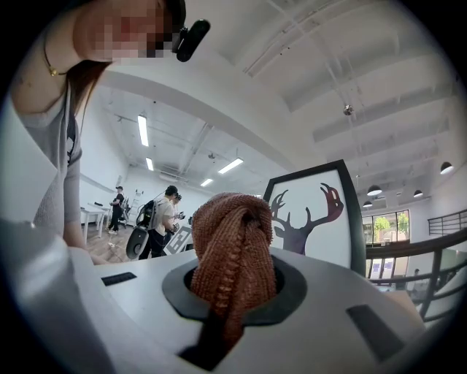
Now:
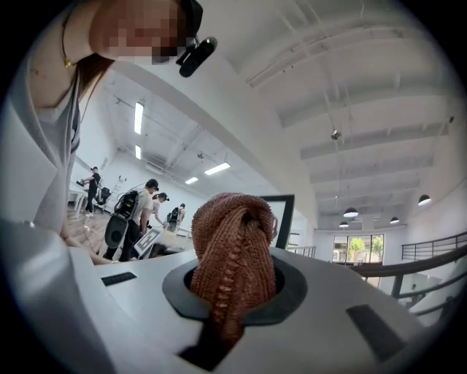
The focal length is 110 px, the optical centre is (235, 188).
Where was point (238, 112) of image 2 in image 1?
[243, 102]
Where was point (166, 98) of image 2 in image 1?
[168, 102]
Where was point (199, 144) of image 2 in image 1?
[208, 145]
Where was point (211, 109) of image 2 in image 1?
[216, 103]
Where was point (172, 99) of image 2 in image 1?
[174, 102]
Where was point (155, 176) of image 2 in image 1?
[172, 183]
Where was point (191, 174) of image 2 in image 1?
[205, 177]
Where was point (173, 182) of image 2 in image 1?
[189, 187]
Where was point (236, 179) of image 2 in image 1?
[251, 173]
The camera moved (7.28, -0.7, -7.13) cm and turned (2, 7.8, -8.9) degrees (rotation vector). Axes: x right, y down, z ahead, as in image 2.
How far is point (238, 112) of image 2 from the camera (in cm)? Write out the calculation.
Same point in image 1: (243, 102)
Lens distortion: too large to triangulate
Estimated depth ≈ 136.5 cm
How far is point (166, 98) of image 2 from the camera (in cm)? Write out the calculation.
Same point in image 1: (168, 102)
Lens distortion: too large to triangulate
Estimated depth ≈ 90.6 cm
